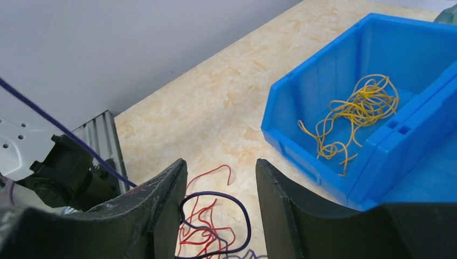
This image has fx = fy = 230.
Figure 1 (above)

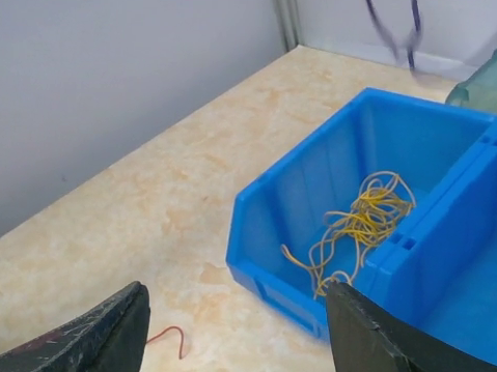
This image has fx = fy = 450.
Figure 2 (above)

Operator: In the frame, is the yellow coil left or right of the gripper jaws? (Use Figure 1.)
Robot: right
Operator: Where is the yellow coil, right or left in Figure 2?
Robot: right
